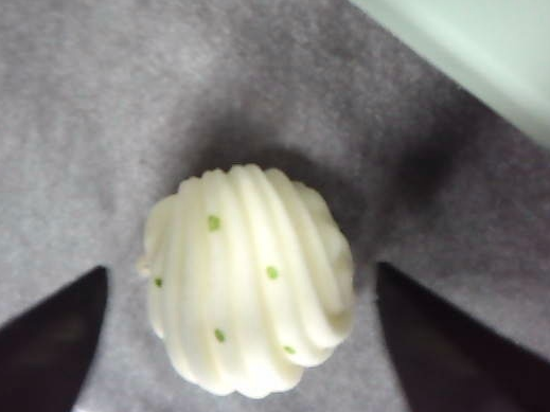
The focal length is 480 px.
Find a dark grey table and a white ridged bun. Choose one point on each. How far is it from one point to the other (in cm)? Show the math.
Dark grey table: at (20, 72), depth ~ 13.0 cm
White ridged bun: at (248, 279), depth ~ 10.2 cm
Difference in the image plane ~ 7.9 cm
Depth difference = 13.0 - 10.2 = 2.8 cm
Total distance = sqrt(difference in the image plane**2 + depth difference**2) = sqrt(7.9**2 + 2.8**2) = 8.4 cm
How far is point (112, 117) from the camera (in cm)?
13.0
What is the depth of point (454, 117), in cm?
11.7
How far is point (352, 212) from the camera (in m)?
0.126
